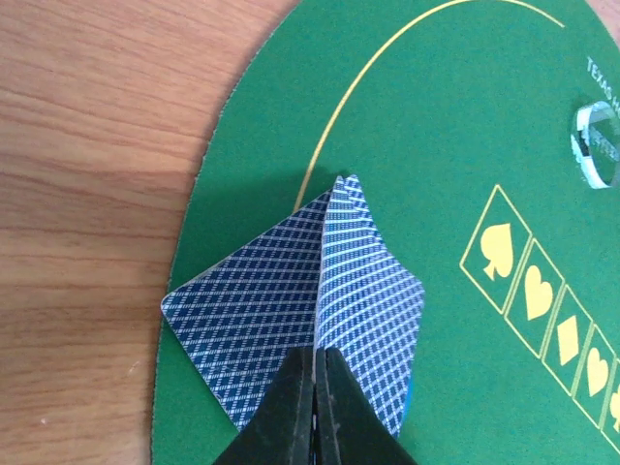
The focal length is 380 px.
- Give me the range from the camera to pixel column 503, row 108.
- The depth is 21.0 cm.
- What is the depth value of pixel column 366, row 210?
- The depth is 14.8 cm.
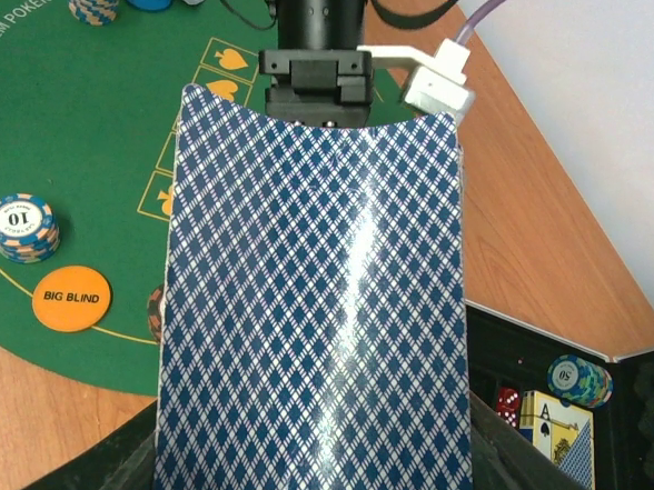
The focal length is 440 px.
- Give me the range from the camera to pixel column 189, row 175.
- The depth is 7.7 cm.
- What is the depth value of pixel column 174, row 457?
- The depth is 6.4 cm.
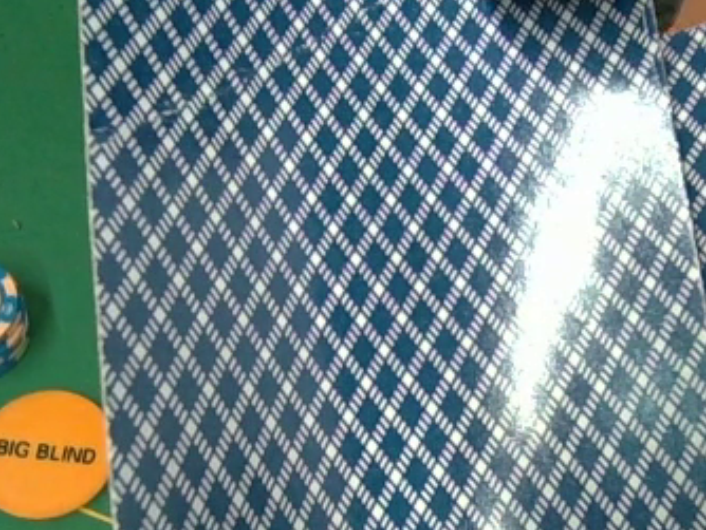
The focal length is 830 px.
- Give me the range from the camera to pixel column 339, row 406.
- The depth is 7.6 cm.
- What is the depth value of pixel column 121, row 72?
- The depth is 7.6 cm.
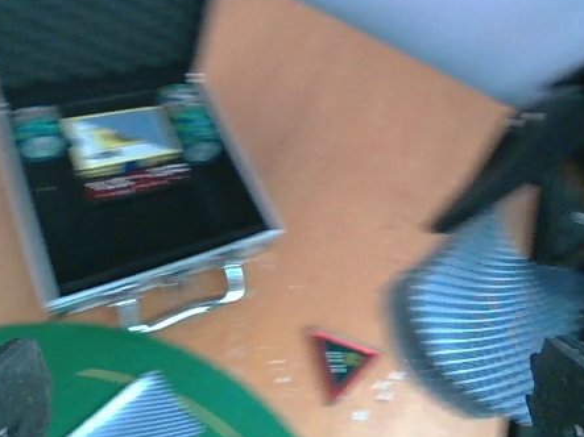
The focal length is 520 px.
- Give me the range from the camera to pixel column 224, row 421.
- The depth is 40.9 cm.
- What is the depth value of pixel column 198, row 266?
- The depth is 45.3 cm.
